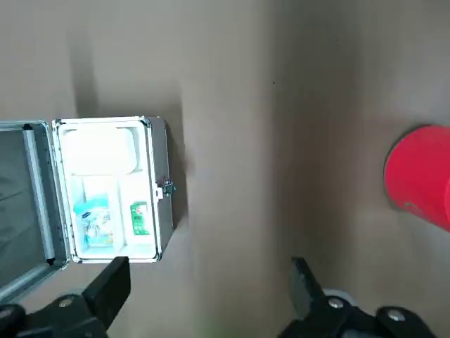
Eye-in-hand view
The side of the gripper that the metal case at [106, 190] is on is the left.
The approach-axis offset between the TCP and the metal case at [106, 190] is 32.6 centimeters.
